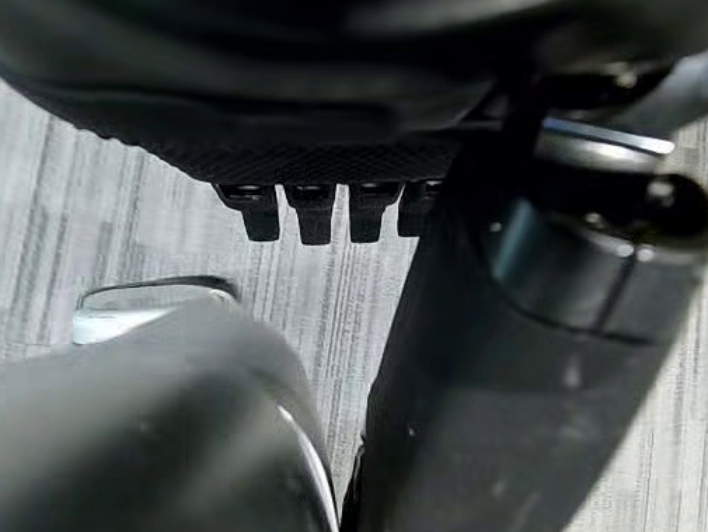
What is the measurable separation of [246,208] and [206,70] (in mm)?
101

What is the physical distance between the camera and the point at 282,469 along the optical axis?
9.7 cm

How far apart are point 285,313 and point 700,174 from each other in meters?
0.734

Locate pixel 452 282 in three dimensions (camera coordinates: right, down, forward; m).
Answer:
(0.011, 0.002, 0.049)

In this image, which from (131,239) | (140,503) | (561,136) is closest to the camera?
(561,136)

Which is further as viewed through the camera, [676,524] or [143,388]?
[676,524]

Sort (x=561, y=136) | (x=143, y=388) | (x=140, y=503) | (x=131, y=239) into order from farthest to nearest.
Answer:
(x=131, y=239)
(x=143, y=388)
(x=140, y=503)
(x=561, y=136)

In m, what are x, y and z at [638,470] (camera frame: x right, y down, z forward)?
(0.445, 0.321, 0.658)

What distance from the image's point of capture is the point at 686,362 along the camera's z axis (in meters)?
0.698

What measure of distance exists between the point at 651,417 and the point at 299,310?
58.2 cm

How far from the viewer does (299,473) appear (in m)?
0.103

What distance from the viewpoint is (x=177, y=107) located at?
0.055 metres

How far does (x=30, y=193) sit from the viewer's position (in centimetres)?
55.7

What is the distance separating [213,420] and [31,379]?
0.043m

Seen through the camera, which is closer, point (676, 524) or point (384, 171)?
point (384, 171)

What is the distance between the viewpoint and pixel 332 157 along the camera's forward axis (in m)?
0.079

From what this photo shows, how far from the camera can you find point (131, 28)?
0.042 meters

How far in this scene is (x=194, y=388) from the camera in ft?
0.357

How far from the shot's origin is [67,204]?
1.846 feet

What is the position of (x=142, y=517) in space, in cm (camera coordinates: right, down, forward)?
(-3.5, 4.2, 6.8)

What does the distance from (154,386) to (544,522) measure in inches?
3.46

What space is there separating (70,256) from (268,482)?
0.591 meters

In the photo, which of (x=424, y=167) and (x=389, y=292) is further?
(x=389, y=292)
